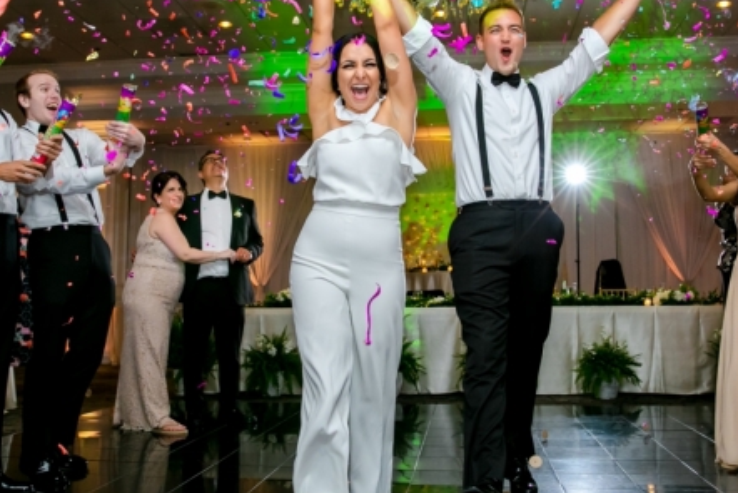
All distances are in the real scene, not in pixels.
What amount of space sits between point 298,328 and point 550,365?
18.8 ft

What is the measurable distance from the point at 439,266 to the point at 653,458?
9309 millimetres

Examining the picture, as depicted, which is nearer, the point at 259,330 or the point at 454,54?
the point at 259,330

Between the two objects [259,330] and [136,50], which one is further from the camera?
[136,50]

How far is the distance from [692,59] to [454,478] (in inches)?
379

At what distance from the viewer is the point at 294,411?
7.05 m

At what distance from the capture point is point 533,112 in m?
3.27

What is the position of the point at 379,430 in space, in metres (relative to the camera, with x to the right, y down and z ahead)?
(0.04, 0.66, 2.91)

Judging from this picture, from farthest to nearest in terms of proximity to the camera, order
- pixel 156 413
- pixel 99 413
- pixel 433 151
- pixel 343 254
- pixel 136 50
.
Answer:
pixel 433 151
pixel 136 50
pixel 99 413
pixel 156 413
pixel 343 254

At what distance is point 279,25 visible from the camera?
10.6 meters

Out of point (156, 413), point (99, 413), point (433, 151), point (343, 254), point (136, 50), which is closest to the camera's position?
point (343, 254)

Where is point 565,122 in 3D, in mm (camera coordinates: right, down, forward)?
(3611, -2276, 14638)

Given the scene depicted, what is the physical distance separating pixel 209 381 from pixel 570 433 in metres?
4.01

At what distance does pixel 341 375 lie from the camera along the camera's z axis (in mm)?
2794

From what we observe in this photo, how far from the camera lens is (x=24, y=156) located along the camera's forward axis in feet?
12.1

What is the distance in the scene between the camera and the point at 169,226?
20.0 feet

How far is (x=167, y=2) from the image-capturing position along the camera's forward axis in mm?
9498

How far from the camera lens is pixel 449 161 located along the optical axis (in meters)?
15.4

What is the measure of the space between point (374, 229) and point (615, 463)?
2402 mm

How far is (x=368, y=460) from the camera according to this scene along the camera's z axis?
2920mm

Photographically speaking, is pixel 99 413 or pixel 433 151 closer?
pixel 99 413

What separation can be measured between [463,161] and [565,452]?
7.70 ft

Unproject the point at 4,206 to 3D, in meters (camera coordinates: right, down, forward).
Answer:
(-1.53, -0.17, 3.37)
